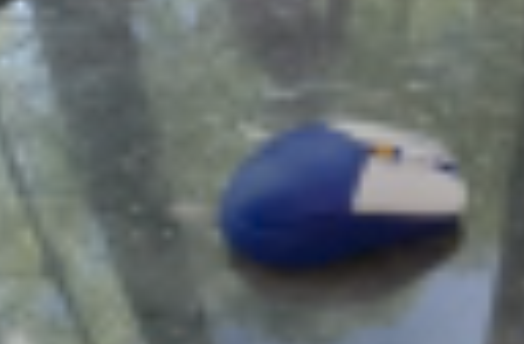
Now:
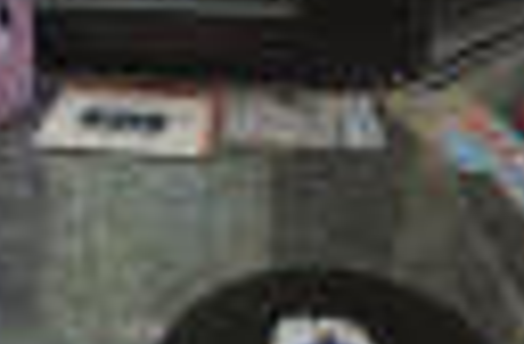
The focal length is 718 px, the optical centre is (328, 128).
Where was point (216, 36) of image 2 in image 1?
out of view
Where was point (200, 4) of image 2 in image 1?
out of view
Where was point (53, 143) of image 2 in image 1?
out of view
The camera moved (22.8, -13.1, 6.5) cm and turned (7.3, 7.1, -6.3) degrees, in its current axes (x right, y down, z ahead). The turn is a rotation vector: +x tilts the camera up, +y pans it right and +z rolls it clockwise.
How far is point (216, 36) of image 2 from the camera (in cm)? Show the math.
Same point in image 1: out of view, so can't triangulate
Estimated depth: about 71.5 cm
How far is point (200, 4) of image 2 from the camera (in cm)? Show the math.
Same point in image 1: out of view, so can't triangulate
Estimated depth: about 70.4 cm
